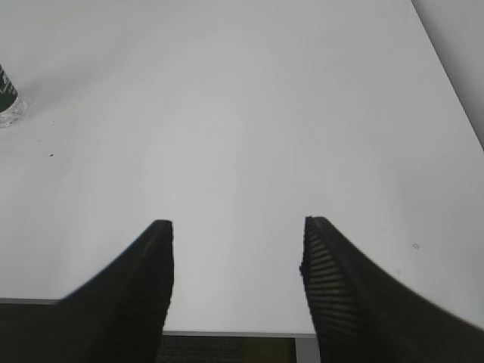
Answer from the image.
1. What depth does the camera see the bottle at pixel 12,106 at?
It's roughly 42.4 cm from the lens.
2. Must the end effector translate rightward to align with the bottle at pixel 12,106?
No.
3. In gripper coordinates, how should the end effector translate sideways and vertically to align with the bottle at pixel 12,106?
It's 25.2 cm left and 3.9 cm down.
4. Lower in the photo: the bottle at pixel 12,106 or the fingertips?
In the photo, the fingertips appear lower than the bottle at pixel 12,106.
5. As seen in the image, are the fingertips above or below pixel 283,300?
In the image, the fingertips are above pixel 283,300.
